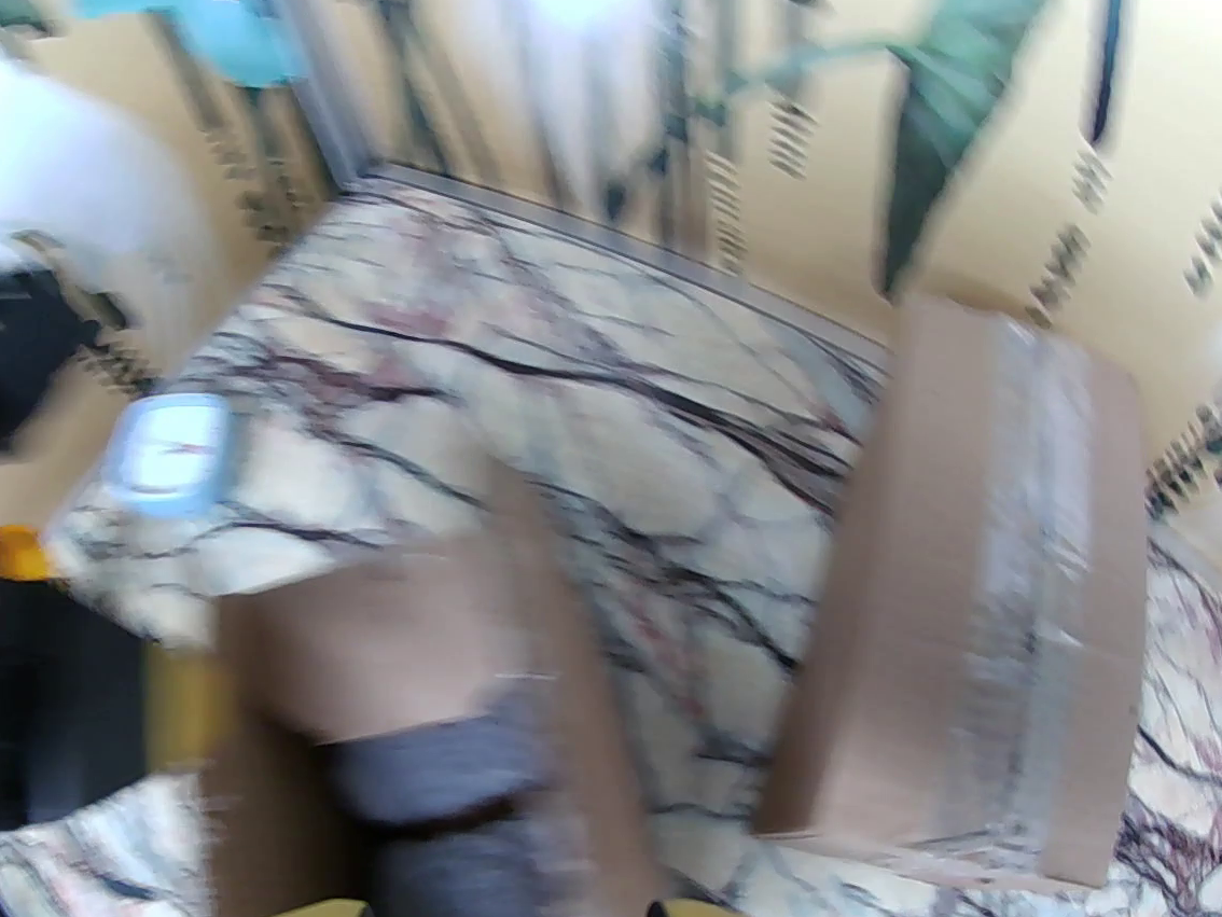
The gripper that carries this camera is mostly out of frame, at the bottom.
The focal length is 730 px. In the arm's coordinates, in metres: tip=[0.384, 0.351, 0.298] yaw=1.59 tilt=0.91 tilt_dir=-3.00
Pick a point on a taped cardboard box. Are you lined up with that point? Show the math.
Taped cardboard box: pixel (955, 741)
Going straight down, the gripper lands at: (607, 835)
Error right in the image ~ 0.124 m
Error up in the image ~ 0.020 m
Image right, in the arm's axes = (cos(yaw), sin(yaw)) = (cos(1.59), sin(1.59)) = (-0.019, 1.000)
Image up, in the arm's axes = (-sin(yaw), cos(yaw)) = (-1.000, -0.019)
Move = error right * image right + error up * image up = 0.124 * (-0.019, 1.000) + 0.020 * (-1.000, -0.019) = (-0.022, 0.124) m
New position = tip + move = (0.384, 0.351) + (-0.022, 0.124) = (0.362, 0.475) m
Distance to move = sqrt((-0.022)**2 + 0.124**2) = 0.126 m
Lined up (within 0.02 m)? 0.126 >= 0.02, so no
